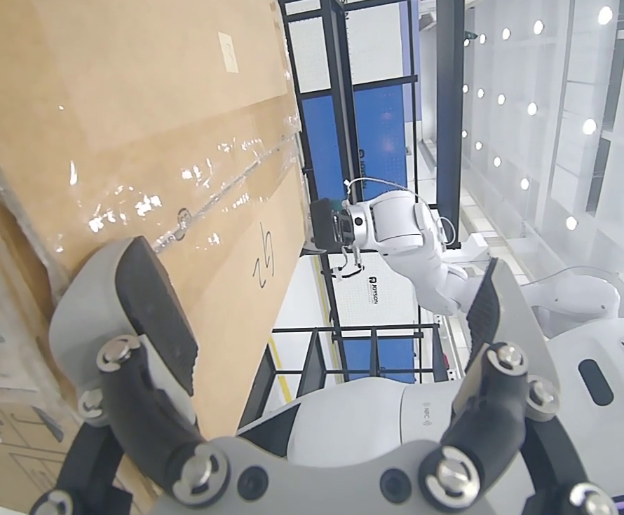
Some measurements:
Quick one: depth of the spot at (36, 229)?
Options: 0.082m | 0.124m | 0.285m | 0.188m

0.082m

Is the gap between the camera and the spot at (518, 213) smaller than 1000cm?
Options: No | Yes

Yes

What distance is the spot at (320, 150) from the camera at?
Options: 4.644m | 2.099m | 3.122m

3.122m

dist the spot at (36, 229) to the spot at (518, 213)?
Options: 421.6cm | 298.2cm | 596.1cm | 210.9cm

596.1cm

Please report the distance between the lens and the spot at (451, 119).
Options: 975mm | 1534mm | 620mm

975mm

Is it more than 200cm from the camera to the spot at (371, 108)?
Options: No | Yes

Yes

